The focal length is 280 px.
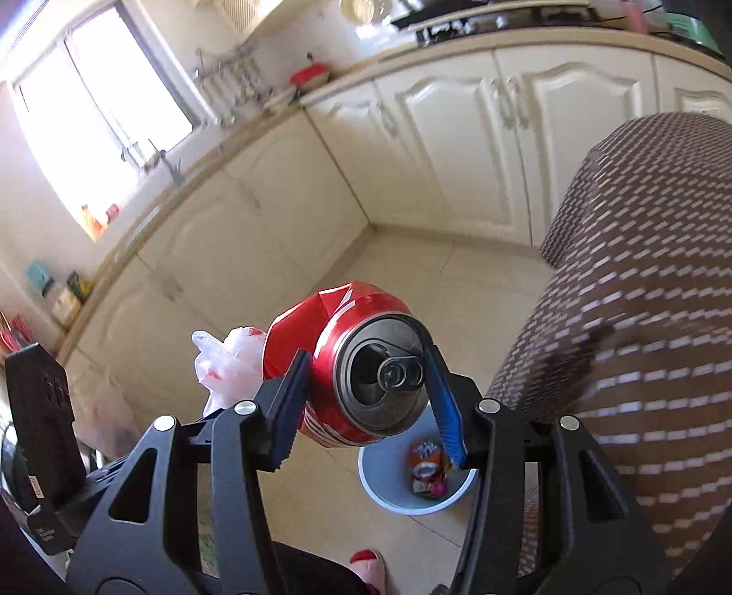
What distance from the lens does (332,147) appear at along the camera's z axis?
3.612 feet

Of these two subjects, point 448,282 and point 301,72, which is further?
point 301,72

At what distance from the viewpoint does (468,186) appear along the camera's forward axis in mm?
854

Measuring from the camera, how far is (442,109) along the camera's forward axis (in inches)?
26.68

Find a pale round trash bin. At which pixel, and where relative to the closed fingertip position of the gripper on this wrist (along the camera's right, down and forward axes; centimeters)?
(393,496), offset (5.7, 42.0, 34.4)

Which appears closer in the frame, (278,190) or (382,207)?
(278,190)

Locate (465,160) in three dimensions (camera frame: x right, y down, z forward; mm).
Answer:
(308, -381, 781)

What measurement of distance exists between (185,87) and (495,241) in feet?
5.80

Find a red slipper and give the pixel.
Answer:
(366,560)

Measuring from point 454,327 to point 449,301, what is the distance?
11.4 cm

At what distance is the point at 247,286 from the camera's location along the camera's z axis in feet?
3.35

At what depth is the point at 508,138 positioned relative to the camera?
620 millimetres

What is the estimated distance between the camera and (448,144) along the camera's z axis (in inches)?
30.47

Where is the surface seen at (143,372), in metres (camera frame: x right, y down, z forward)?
(-0.818, 0.327, 0.753)

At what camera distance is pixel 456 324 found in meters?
0.92

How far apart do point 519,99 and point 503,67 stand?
0.294 feet

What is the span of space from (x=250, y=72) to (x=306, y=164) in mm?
877

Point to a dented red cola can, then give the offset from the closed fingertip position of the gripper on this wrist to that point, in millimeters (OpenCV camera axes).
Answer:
(361,365), offset (-3, -3, -20)

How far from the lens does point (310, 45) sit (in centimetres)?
123.0

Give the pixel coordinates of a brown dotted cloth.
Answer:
[641,320]

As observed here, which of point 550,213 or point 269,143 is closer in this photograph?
point 550,213
